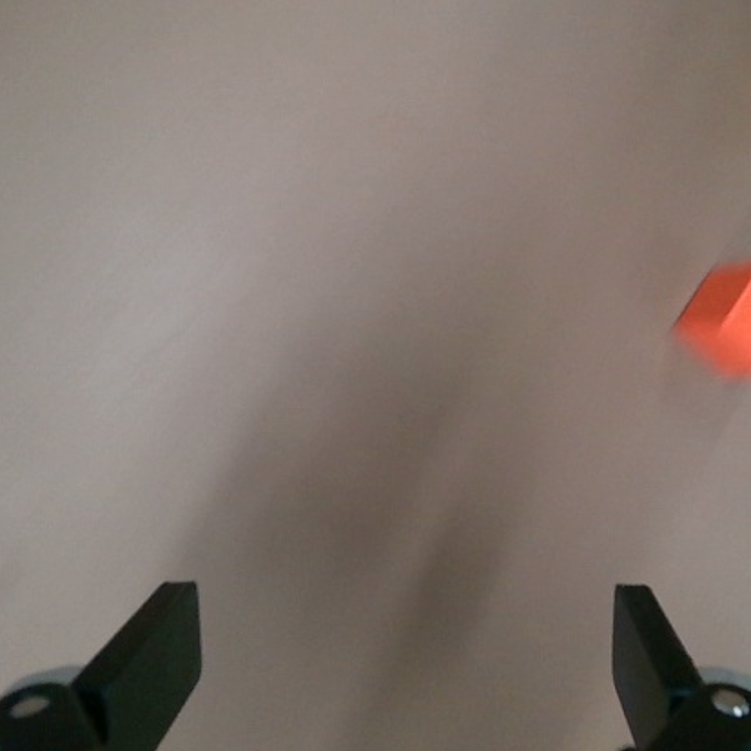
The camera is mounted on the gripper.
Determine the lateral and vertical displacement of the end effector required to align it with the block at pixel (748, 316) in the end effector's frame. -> Right by 17.8 centimeters, up by 5.2 centimeters.
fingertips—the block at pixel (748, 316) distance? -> Roughly 30.5 centimeters.
